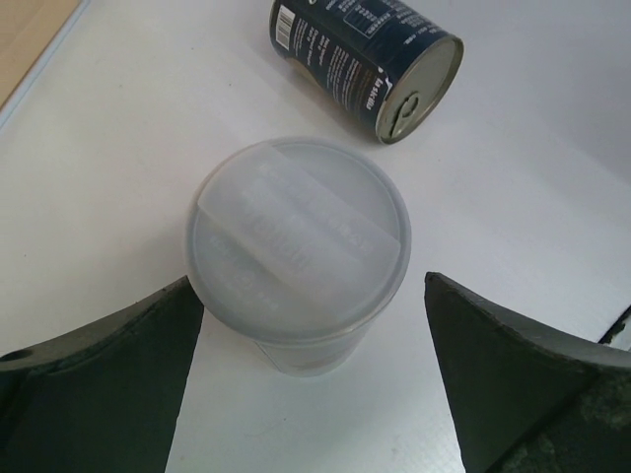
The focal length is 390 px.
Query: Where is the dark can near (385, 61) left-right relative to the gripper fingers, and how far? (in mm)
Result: Right: 40 millimeters.
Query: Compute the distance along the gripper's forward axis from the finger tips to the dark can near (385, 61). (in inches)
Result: 5.1 inches.
